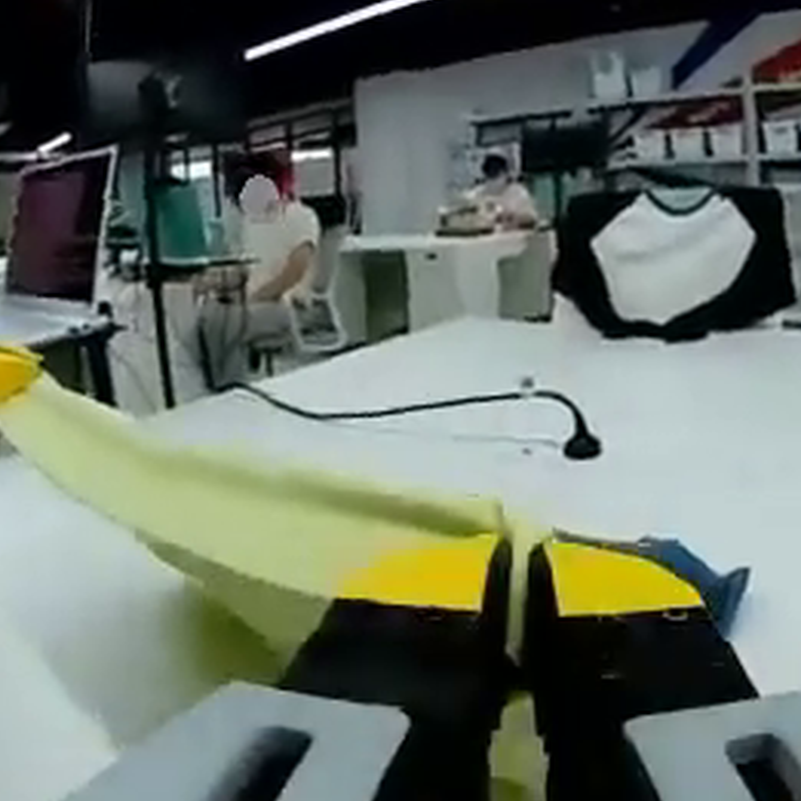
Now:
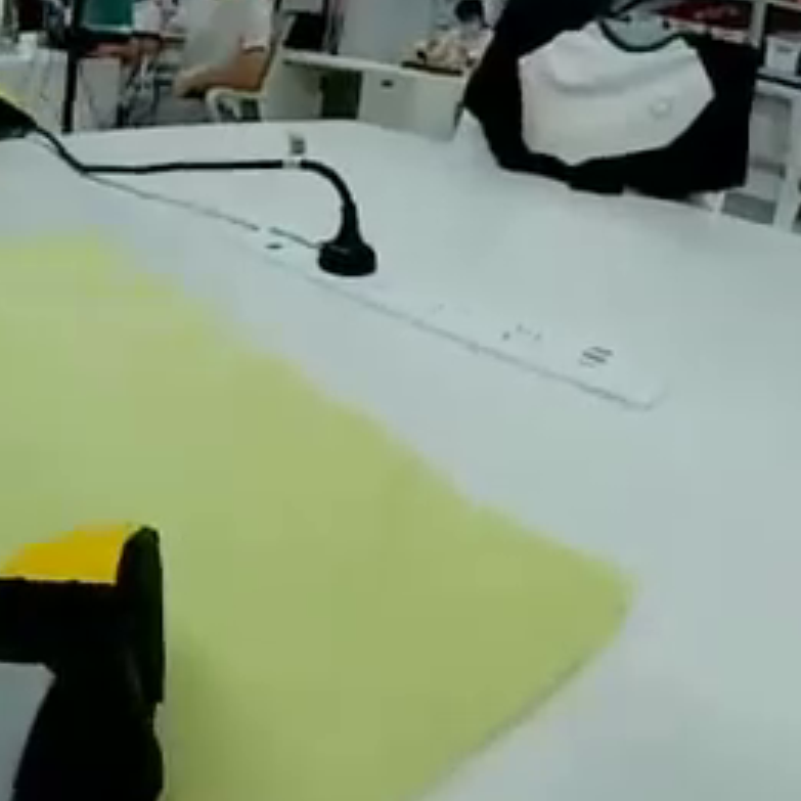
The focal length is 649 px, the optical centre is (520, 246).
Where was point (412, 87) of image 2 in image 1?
[453, 255]
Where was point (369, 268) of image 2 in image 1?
[597, 450]
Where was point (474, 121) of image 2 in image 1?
[567, 302]
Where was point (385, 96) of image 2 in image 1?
[430, 269]
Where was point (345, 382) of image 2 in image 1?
[643, 519]
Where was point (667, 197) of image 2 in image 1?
[741, 328]
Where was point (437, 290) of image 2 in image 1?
[645, 453]
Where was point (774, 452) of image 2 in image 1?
out of view
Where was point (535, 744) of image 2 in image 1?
out of view
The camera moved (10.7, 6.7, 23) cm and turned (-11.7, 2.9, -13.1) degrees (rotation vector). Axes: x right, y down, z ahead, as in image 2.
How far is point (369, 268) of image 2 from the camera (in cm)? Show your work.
Same point in image 1: (597, 450)
Lens distortion: too large to triangulate
Depth ≈ 39.8 cm
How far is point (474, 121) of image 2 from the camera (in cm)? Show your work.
Same point in image 1: (567, 302)
Lens distortion: small
Without the rotation = (567, 302) rotated by (11.7, -2.9, 13.1) degrees = (536, 176)
Disparity in x = 536 - 474 = 62 px
Pixels from centre = 536 - 520 = 16 px
Depth = (focal length · move right - pixels from centre · move ahead) / disparity = (649 · 10.7 - 16 · 23) / 62 = (6944.3 - 368) / 62 = 6576.3 / 62 = 106.1 cm
